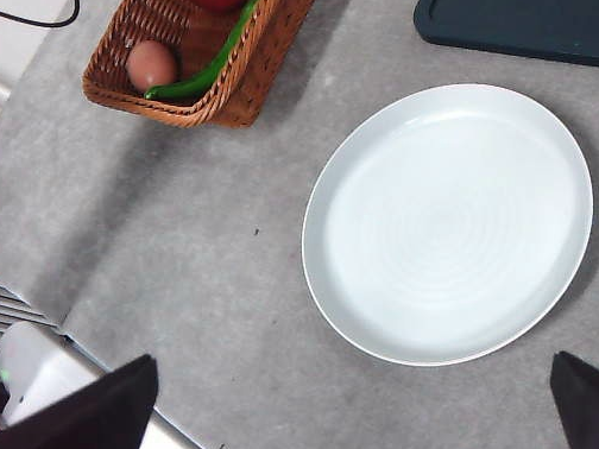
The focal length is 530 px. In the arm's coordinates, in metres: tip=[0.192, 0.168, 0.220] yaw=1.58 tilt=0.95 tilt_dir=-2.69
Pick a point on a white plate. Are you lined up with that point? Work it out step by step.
White plate: at (446, 228)
Where the gripper would land if lowered straight down: (546, 447)
Offset right in the picture: about -0.040 m
Offset up in the picture: about 0.130 m
Picture right, in the arm's axes = (cos(yaw), sin(yaw)) = (cos(1.58), sin(1.58)) = (-0.009, 1.000)
Picture up, in the arm's axes = (-sin(yaw), cos(yaw)) = (-1.000, -0.009)
Move = offset right * picture right + offset up * picture up = -0.040 * (-0.009, 1.000) + 0.130 * (-1.000, -0.009) = (-0.130, -0.041) m
Target = tip + move = (0.192, 0.168) + (-0.130, -0.041) = (0.062, 0.127) m
Length of the move = sqrt((-0.130)^2 + (-0.041)^2) = 0.136 m
Lined up (within 0.02 m)? 0.136 >= 0.02, so no
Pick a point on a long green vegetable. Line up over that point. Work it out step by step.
Long green vegetable: at (200, 80)
Where the gripper would land if lowered straight down: (546, 447)
Offset right in the picture: about -0.226 m
Offset up in the picture: about 0.292 m
Picture right, in the arm's axes = (cos(yaw), sin(yaw)) = (cos(1.58), sin(1.58)) = (-0.009, 1.000)
Picture up, in the arm's axes = (-sin(yaw), cos(yaw)) = (-1.000, -0.009)
Move = offset right * picture right + offset up * picture up = -0.226 * (-0.009, 1.000) + 0.292 * (-1.000, -0.009) = (-0.290, -0.229) m
Target = tip + move = (0.192, 0.168) + (-0.290, -0.229) = (-0.098, -0.061) m
Length of the move = sqrt((-0.290)^2 + (-0.229)^2) = 0.370 m
Lined up before the move (within 0.02 m)? 0.370 >= 0.02, so no
